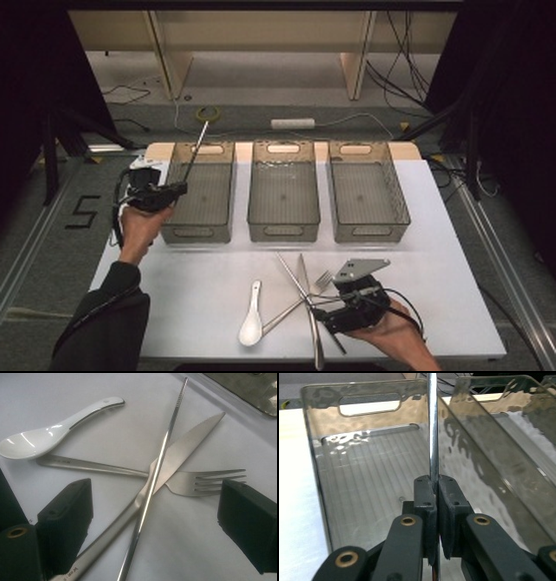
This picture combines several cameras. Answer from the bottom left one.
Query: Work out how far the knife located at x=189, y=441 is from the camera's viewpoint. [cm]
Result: About 18.3 centimetres from the camera.
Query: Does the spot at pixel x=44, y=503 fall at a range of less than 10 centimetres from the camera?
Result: no
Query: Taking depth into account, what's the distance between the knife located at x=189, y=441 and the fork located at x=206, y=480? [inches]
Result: 1.7 inches or so.
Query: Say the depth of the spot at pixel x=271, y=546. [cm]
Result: Approximately 6.7 centimetres.
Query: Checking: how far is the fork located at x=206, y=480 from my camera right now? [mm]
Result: Depth: 165 millimetres.
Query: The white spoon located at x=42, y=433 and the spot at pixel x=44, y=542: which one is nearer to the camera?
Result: The closer one is the spot at pixel x=44, y=542.
